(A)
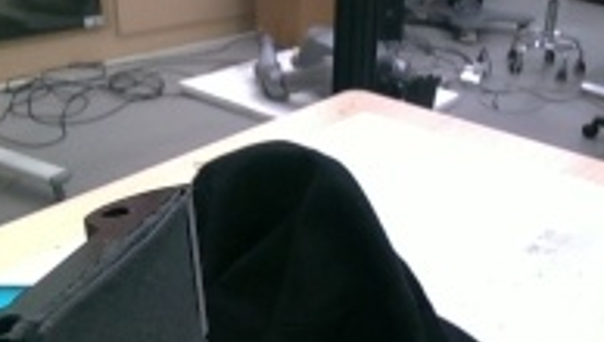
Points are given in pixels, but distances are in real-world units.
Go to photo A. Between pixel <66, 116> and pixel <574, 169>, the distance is 210.2 cm.
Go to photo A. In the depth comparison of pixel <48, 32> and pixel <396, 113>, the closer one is pixel <396, 113>.
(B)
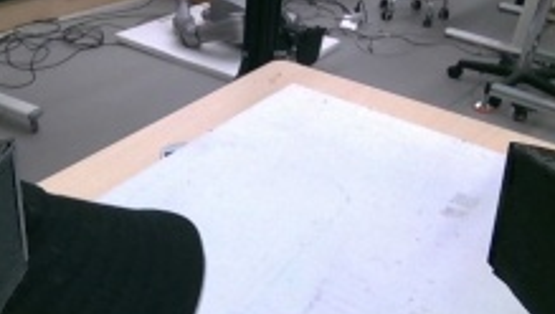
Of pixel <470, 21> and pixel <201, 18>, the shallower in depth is pixel <201, 18>.
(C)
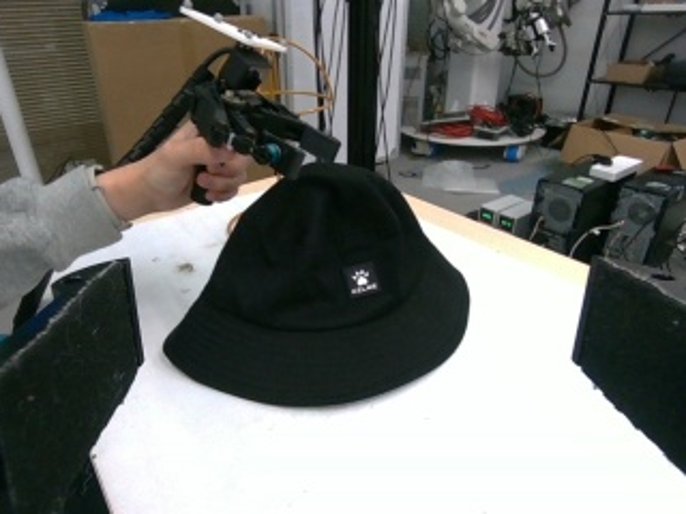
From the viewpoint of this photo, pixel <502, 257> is 60.9 cm away.
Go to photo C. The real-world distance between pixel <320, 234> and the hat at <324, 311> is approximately 7.0 cm.
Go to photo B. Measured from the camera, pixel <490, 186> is 65.4 cm away.
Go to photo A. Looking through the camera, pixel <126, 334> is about 7.1 cm away.
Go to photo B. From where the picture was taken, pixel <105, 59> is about 244.7 cm away.
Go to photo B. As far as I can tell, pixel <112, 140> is 186.3 cm from the camera.
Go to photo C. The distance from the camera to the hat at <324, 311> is 42.4 cm.
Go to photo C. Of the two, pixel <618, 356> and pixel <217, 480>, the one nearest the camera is pixel <618, 356>.
